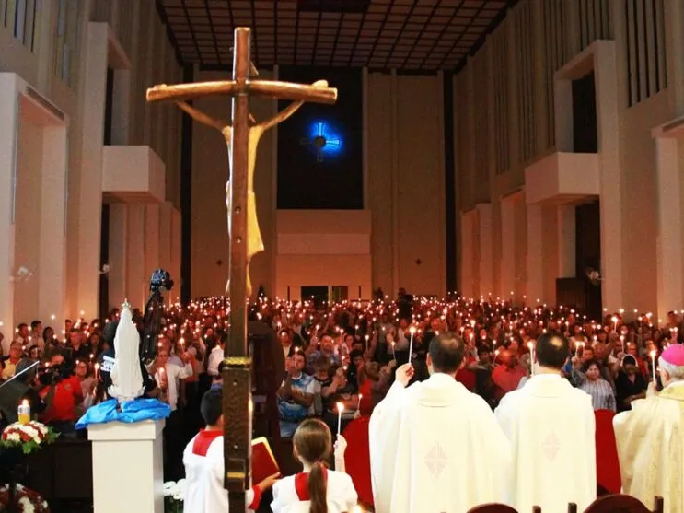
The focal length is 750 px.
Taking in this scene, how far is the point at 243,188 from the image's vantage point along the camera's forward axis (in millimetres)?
3075

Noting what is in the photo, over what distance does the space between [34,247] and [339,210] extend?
61.0 feet

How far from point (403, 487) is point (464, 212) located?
93.0 feet

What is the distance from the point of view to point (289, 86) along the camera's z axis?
126 inches

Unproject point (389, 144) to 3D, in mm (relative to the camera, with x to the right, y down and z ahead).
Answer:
(2196, -5147, 34183)

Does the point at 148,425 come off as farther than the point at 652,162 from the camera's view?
No

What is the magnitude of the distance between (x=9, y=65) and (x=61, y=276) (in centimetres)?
439

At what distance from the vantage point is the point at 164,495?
5923 mm

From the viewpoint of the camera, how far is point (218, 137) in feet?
107

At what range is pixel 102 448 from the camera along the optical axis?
537cm

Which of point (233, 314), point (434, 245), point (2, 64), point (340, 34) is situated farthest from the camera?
point (434, 245)

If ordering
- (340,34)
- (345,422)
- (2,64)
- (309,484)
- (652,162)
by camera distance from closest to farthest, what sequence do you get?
1. (309,484)
2. (345,422)
3. (2,64)
4. (652,162)
5. (340,34)

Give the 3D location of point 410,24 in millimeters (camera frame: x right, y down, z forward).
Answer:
(2579, -8776, 28206)

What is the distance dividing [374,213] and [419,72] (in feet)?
22.9

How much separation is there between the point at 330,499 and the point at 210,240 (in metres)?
29.6

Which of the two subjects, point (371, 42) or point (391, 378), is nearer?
point (391, 378)

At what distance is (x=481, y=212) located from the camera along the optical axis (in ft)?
97.1

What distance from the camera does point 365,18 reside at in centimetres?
2752

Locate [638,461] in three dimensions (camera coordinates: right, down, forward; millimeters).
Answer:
(2003, 1387, 5009)

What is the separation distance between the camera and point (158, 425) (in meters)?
5.57

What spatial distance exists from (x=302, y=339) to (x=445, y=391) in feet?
31.9

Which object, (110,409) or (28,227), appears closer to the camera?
(110,409)

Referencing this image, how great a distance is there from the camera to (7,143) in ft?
41.6
